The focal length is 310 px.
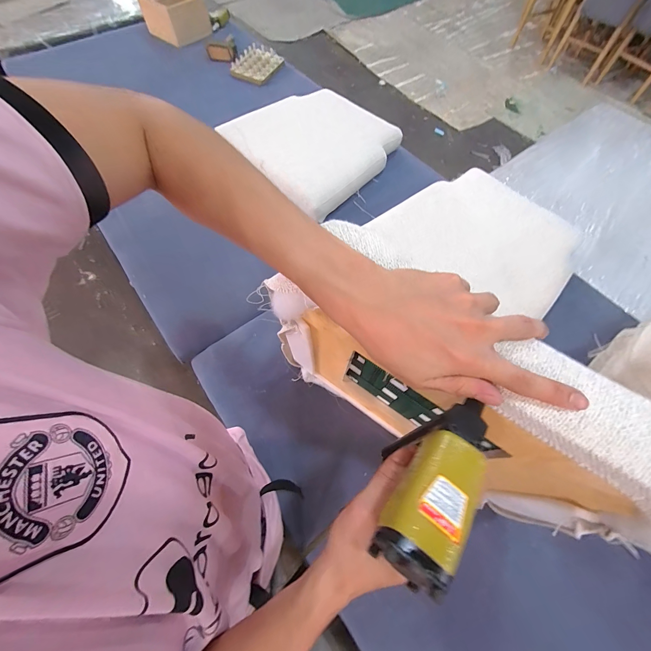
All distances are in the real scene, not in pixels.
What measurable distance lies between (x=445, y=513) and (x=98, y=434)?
0.21 m

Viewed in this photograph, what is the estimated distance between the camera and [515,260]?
0.78 meters

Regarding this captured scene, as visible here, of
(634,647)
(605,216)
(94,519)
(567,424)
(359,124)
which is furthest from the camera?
(605,216)

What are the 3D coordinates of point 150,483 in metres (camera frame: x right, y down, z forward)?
(-0.122, 0.111, 0.215)

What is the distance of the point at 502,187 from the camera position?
37.13 inches

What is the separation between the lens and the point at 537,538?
1.875ft

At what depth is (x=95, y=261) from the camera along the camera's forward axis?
176.5 cm

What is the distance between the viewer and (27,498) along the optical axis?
144mm

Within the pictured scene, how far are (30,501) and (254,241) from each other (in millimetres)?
196

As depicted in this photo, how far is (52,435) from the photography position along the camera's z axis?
0.16 m

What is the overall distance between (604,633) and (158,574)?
0.75 m

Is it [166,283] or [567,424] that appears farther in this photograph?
[166,283]

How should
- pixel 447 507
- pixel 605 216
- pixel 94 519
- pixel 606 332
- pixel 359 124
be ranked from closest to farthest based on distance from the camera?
1. pixel 94 519
2. pixel 447 507
3. pixel 606 332
4. pixel 359 124
5. pixel 605 216

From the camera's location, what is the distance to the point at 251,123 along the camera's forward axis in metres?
1.02

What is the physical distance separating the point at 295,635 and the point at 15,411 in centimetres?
25.6

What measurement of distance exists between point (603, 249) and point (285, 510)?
1.33 m

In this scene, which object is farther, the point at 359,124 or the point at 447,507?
the point at 359,124

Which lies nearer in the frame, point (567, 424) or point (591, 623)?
point (567, 424)

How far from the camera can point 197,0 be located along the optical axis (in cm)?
132.0

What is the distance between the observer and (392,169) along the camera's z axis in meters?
1.05

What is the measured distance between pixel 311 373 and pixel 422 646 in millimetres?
509

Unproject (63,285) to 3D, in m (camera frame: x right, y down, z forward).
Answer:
(-1.358, -0.208, 1.596)

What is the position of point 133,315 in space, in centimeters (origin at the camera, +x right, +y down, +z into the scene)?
(-99.1, -5.4, 158.9)
